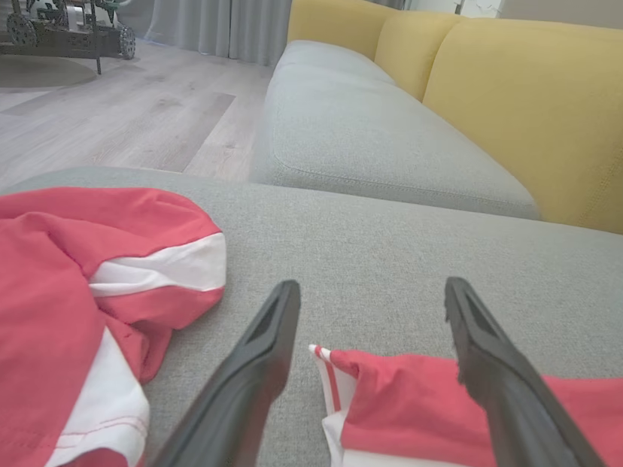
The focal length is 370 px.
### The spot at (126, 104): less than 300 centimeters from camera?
Yes.

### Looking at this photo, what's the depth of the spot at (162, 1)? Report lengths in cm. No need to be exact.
305 centimeters.

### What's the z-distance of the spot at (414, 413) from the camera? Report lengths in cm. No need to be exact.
17 centimeters.

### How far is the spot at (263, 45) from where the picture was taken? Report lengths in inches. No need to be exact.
126 inches.

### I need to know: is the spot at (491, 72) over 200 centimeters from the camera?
No.

